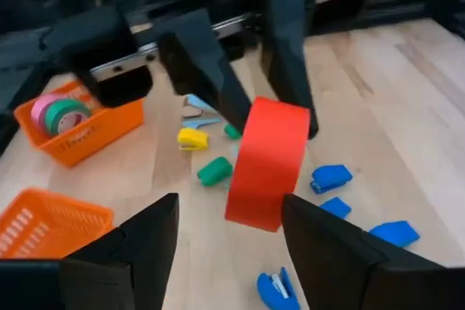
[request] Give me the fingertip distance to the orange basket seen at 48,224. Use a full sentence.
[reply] The distance separating the orange basket seen at 48,224 from the fingertips is 267 millimetres.
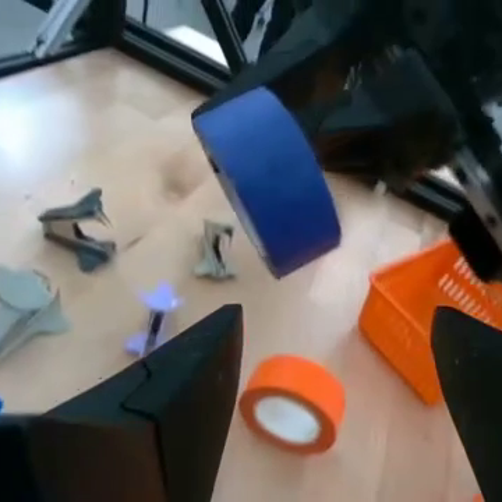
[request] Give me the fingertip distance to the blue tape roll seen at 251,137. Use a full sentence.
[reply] The distance separating the blue tape roll seen at 251,137 from the fingertips is 58 millimetres.
